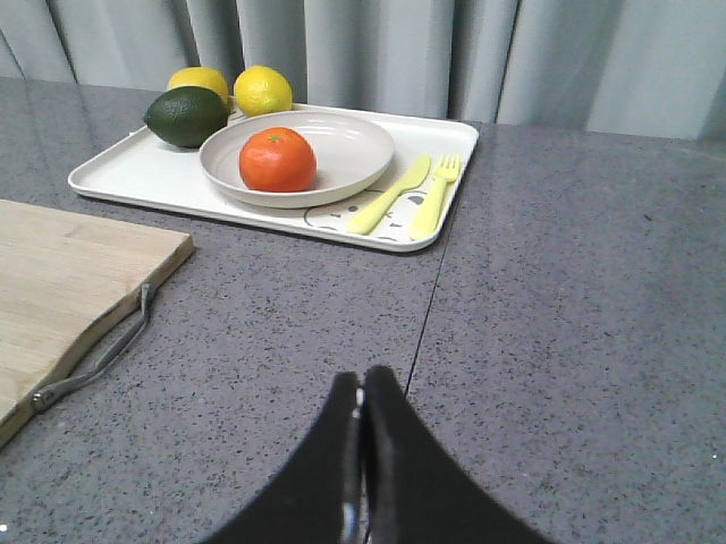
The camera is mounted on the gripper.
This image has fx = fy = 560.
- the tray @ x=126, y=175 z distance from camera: 23.0in
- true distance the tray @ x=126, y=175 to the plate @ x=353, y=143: 9.6in
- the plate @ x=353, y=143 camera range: 25.1in
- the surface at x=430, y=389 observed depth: 13.8in
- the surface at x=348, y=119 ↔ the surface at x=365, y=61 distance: 5.1in
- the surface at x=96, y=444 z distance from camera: 12.6in
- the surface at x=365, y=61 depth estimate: 28.6in
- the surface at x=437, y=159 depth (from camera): 23.8in
